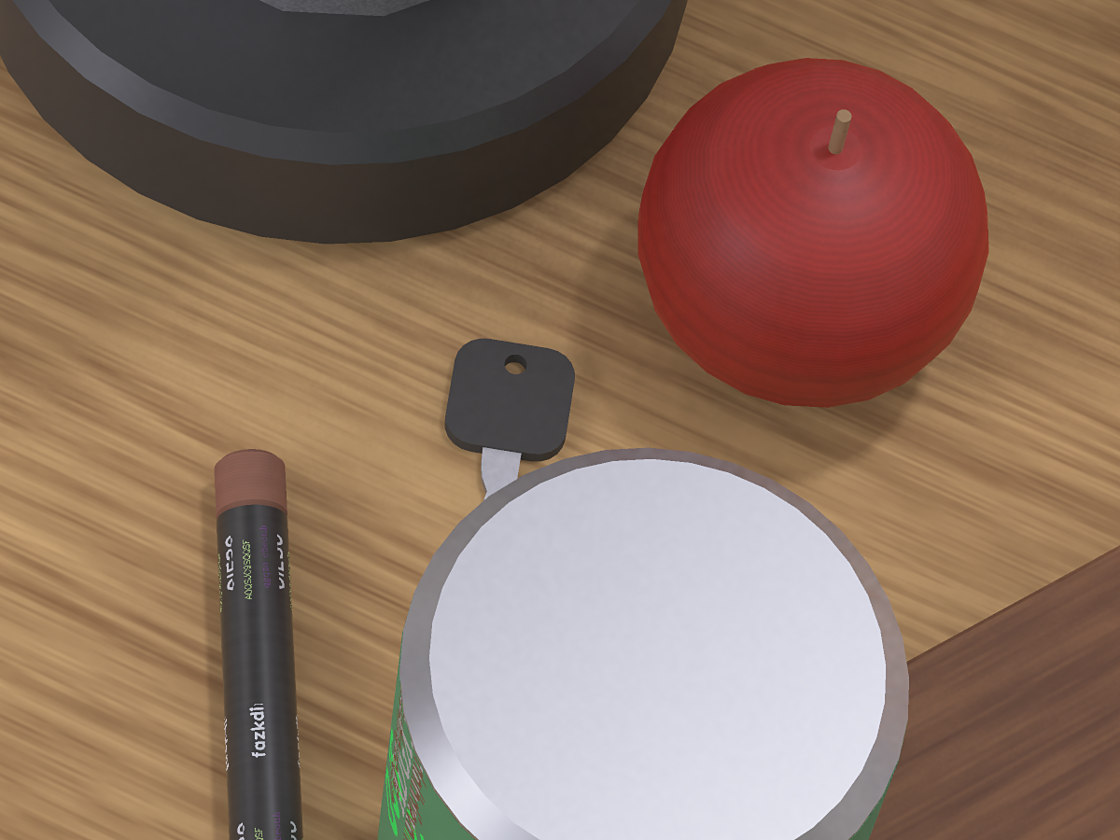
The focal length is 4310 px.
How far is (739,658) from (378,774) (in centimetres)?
12.3

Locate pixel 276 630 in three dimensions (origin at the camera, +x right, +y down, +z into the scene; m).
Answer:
(-0.048, 0.035, 0.725)

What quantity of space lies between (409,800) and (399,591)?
11.8cm

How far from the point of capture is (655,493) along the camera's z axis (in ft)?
2.07

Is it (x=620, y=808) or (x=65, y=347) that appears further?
(x=65, y=347)

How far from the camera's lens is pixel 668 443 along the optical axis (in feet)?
2.50

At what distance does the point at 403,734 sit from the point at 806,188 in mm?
148

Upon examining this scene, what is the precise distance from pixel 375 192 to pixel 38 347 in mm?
66

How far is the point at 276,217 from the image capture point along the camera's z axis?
0.76 metres

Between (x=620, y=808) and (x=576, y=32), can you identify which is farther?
(x=576, y=32)

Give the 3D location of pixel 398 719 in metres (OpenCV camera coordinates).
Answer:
(-0.023, 0.043, 0.625)

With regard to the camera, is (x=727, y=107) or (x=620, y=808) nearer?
(x=620, y=808)

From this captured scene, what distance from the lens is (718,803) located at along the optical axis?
609 millimetres

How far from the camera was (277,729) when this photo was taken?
716 mm

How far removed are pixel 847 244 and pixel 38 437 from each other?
0.478ft

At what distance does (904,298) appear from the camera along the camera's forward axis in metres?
0.73

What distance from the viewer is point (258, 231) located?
30.24 inches

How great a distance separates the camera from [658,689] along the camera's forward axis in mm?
617

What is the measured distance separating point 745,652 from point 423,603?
1.85 inches

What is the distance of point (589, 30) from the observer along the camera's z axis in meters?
0.76

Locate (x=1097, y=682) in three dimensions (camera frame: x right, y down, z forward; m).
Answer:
(0.089, 0.044, 0.717)
